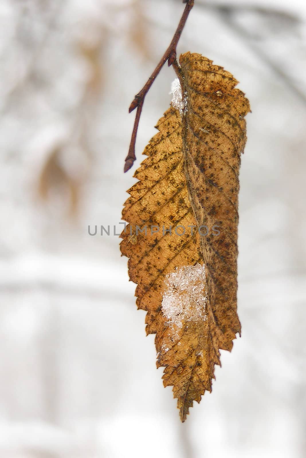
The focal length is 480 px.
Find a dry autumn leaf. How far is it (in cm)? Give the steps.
Location: (183, 225)
Endpoints: (181, 418), (200, 55)
Apparent size = √((200 − 181)² + (418 − 55)²) = 363 px
Physical size ≈ 8.2 cm
Distance from the camera = focal length × physical size ÷ apparent size = 480 × 8.2 ÷ 363 = 10.8 cm
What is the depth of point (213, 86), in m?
0.107
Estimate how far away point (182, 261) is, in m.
0.108
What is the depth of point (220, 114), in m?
0.108
